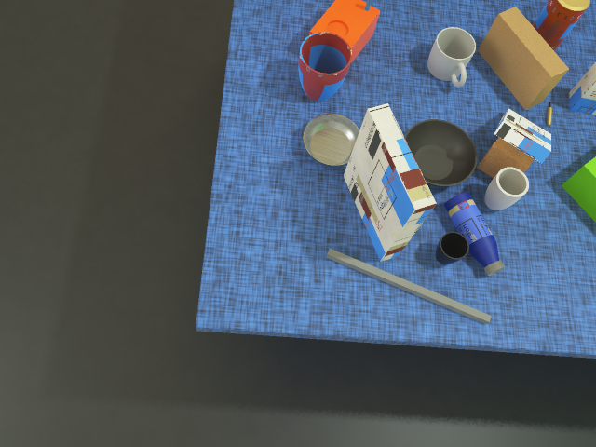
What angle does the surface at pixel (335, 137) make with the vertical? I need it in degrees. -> 90 deg
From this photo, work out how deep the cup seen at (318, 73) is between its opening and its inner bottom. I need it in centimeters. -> 10 centimetres
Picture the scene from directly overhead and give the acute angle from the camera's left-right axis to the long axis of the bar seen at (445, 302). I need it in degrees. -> 22 deg
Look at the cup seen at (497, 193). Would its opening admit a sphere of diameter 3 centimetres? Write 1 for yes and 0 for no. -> 1
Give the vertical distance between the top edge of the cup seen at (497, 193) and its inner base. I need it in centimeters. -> 7 centimetres
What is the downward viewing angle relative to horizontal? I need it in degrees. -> 67 deg
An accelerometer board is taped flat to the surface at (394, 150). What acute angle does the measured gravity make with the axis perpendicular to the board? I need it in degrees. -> 1 deg
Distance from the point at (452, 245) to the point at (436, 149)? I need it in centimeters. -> 19 centimetres
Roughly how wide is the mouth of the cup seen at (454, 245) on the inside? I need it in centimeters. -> 4 centimetres
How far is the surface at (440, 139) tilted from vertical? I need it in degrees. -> 46 deg
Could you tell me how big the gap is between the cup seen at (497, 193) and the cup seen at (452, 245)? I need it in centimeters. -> 10 centimetres
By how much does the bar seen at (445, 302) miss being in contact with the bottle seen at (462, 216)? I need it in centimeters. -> 6 centimetres
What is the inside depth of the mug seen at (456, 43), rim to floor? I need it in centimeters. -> 6 centimetres
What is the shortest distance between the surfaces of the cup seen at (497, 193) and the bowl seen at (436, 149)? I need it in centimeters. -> 3 centimetres
